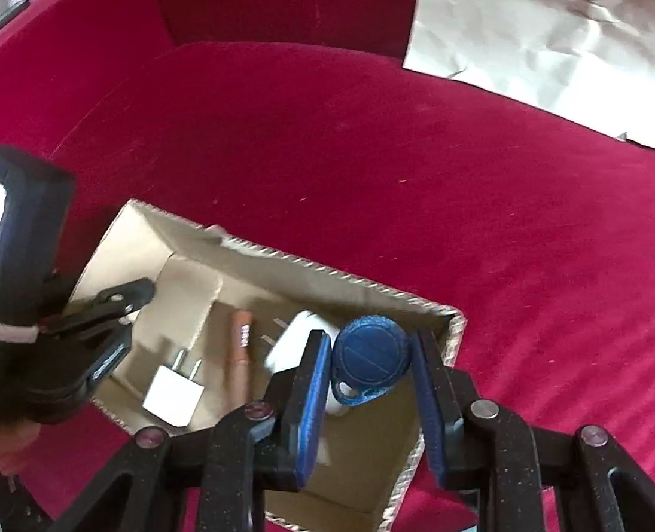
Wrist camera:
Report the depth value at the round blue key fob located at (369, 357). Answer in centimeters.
about 11.8 cm
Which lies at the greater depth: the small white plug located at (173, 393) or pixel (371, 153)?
pixel (371, 153)
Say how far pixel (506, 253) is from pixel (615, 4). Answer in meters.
about 0.267 m
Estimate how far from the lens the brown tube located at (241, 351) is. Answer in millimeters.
about 217 mm
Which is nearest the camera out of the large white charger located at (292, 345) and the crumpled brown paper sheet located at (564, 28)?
the large white charger
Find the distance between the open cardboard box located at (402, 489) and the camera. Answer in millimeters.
about 129 mm
